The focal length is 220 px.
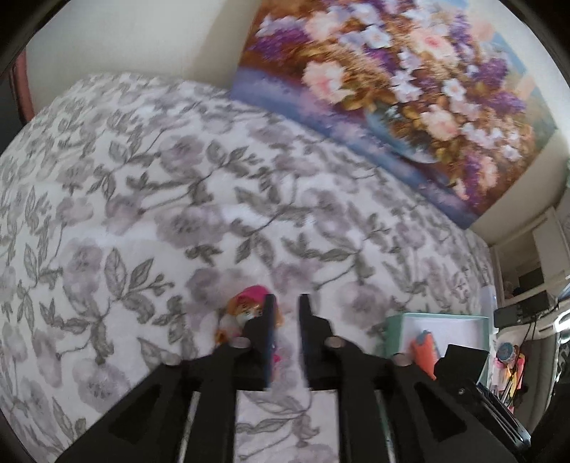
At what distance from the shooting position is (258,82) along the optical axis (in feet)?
0.980

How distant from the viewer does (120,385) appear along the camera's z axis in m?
0.127

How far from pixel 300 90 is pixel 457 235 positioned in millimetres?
444

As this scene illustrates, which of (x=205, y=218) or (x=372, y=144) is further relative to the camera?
(x=372, y=144)

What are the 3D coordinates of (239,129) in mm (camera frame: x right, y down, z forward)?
(-68, -175, 296)

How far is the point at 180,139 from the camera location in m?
0.257

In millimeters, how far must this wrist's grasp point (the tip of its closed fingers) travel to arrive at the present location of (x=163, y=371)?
85

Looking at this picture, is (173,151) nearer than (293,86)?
Yes

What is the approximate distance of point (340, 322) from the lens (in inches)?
8.72

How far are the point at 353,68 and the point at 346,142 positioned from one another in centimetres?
13.8

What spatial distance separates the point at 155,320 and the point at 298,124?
14.34 inches

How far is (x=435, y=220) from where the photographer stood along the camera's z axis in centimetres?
36.7

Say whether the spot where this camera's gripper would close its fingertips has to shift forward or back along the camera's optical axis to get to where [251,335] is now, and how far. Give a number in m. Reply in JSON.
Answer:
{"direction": "back", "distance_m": 0.049}

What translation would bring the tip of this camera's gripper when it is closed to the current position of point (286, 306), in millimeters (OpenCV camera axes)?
(3, 26, 82)

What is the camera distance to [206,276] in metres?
0.199

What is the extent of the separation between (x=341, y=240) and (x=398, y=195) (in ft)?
0.594

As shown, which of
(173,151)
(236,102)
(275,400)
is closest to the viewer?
(275,400)

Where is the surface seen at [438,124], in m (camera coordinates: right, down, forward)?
(0.265, -0.207, 0.264)

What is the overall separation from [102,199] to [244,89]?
11.45 inches

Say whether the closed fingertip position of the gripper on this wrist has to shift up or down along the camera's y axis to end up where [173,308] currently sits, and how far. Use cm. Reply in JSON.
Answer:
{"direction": "down", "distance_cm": 2.4}

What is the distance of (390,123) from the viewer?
0.297 metres

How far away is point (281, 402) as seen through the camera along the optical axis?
0.169 m

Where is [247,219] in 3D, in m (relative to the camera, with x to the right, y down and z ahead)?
(-0.040, -0.028, 0.238)

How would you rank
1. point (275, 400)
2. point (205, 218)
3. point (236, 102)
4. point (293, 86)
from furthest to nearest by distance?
point (236, 102)
point (293, 86)
point (205, 218)
point (275, 400)

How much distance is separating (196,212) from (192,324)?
4.61 inches

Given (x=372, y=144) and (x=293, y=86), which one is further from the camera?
(x=372, y=144)

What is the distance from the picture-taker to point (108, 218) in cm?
18.4
